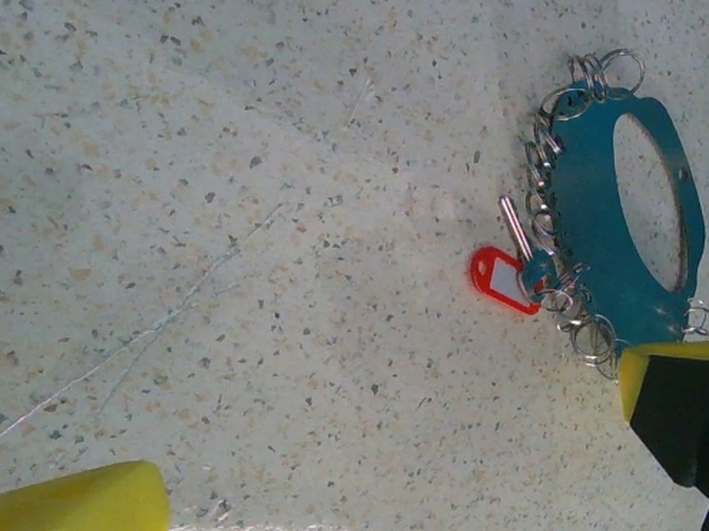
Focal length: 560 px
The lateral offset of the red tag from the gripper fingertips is two centimetres right.
